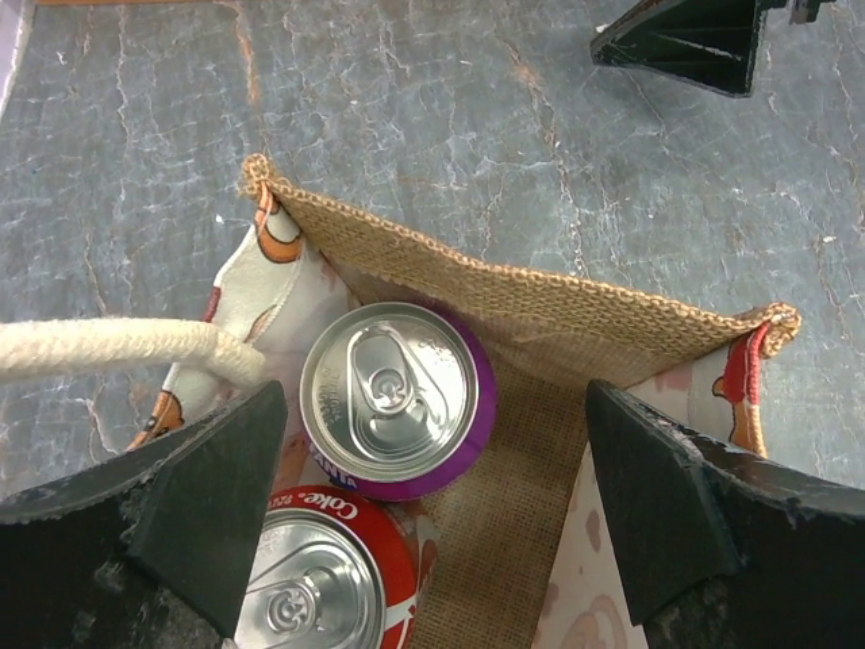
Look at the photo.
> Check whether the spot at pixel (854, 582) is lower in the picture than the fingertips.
yes
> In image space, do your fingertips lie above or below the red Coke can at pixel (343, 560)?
above
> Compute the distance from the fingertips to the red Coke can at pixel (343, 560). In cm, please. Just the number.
5.3
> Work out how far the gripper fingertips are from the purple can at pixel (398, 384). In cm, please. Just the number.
1.2
